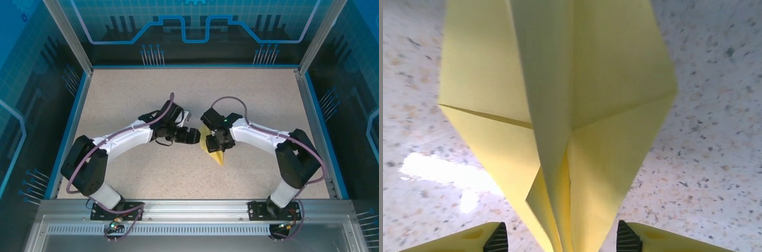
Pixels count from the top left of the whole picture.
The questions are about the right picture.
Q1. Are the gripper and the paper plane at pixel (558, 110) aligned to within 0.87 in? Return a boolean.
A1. False

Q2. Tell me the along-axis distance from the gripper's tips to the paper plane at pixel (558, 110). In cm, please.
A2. 3.2

